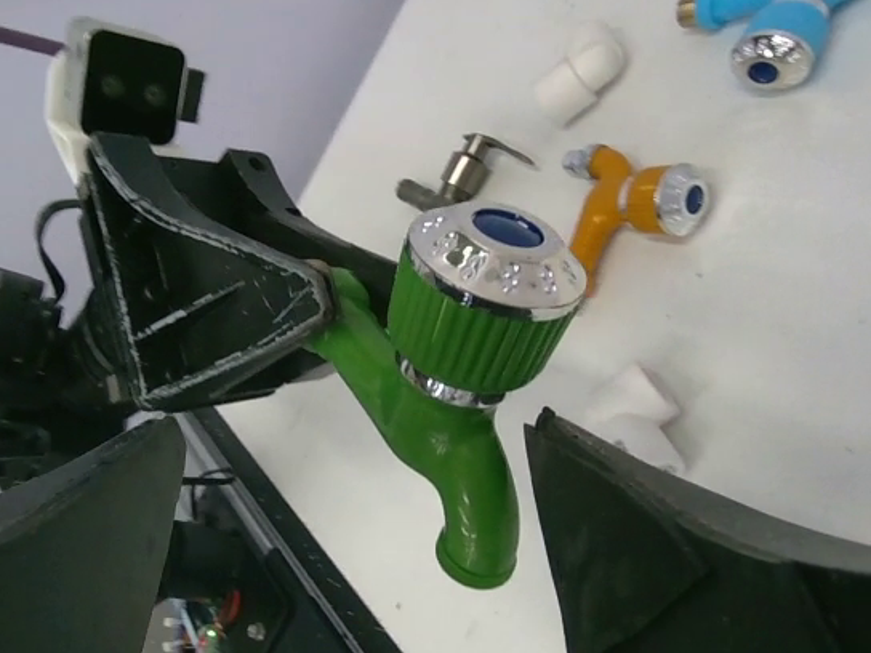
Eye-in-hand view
To center on the orange faucet at (663, 200), the arm must translate right.
The side-to-side move that centers the gripper on the white elbow fitting at (570, 88) is 141 millimetres to the right.
The distance from the fingertips to the blue plastic faucet at (786, 4) is 334 millimetres.
From the end effector fingertips to the green faucet at (489, 292) it is 52 millimetres.
